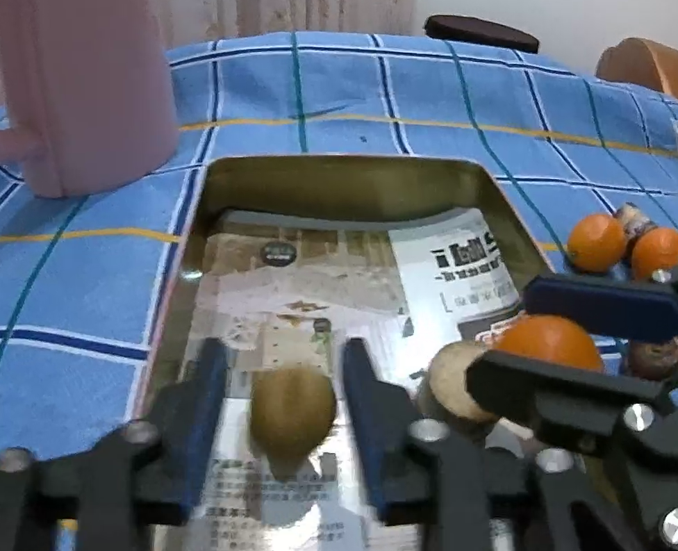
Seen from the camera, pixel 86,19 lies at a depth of 0.188 metres.
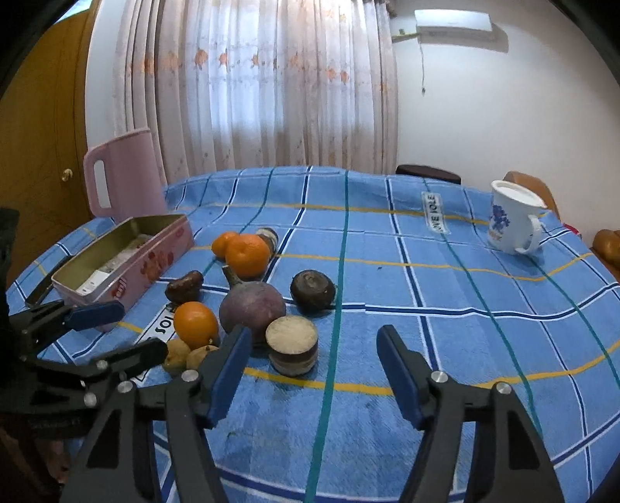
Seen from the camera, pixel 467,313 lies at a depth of 0.184 metres.
